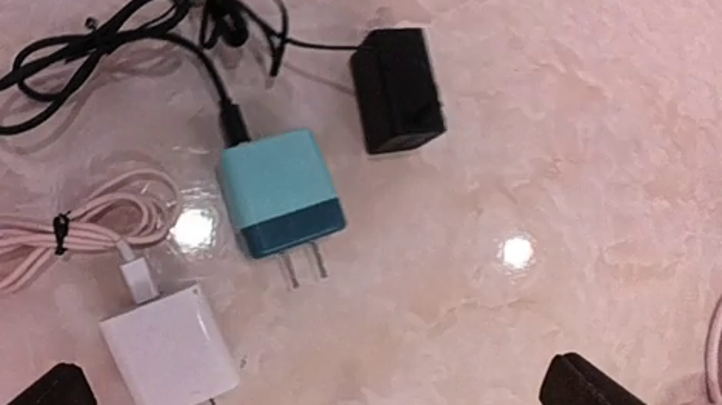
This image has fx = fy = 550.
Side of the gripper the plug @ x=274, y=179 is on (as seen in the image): left
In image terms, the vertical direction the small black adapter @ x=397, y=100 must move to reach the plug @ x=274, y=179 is down.
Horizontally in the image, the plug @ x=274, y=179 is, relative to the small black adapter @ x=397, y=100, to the left.
